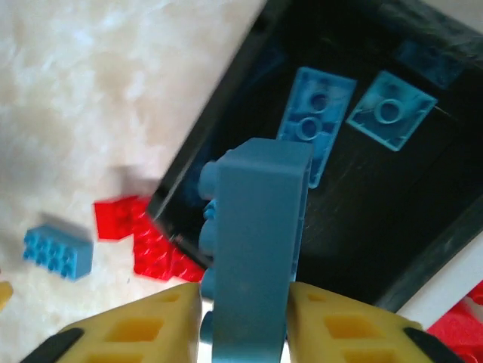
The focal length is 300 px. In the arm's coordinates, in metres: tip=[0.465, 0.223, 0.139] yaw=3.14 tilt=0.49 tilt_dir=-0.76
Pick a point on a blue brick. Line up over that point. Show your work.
Blue brick: pixel (256, 227)
Spot straight below the gripper: (243, 297)
Error right in the picture ≈ 0.009 m
Error up in the picture ≈ 0.028 m
Picture right, in the arm's axes = (cos(yaw), sin(yaw)) = (cos(3.14), sin(3.14)) = (-1.000, 0.002)
Picture up, in the arm's axes = (-sin(yaw), cos(yaw)) = (-0.002, -1.000)
Move = error right * picture right + error up * picture up = 0.009 * (-1.000, 0.002) + 0.028 * (-0.002, -1.000) = (-0.009, -0.028) m
New position = tip + move = (0.465, 0.223) + (-0.009, -0.028) = (0.456, 0.195) m
Distance to move = sqrt((-0.009)^2 + (-0.028)^2) = 0.029 m
Lined up to begin with (within 0.02 m)? 0.029 >= 0.02, so no
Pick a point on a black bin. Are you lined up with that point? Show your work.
Black bin: pixel (392, 227)
Spot straight below the gripper: (243, 297)
Error right in the picture ≈ 0.054 m
Error up in the picture ≈ 0.000 m
Picture right, in the arm's axes = (cos(yaw), sin(yaw)) = (cos(3.14), sin(3.14)) = (-1.000, 0.002)
Picture up, in the arm's axes = (-sin(yaw), cos(yaw)) = (-0.002, -1.000)
Move = error right * picture right + error up * picture up = 0.054 * (-1.000, 0.002) + 0.000 * (-0.002, -1.000) = (-0.054, 0.000) m
New position = tip + move = (0.465, 0.223) + (-0.054, 0.000) = (0.411, 0.223) m
Distance to move = sqrt((-0.054)^2 + 0.000^2) = 0.054 m
Lined up (within 0.02 m)? 0.054 >= 0.02, so no
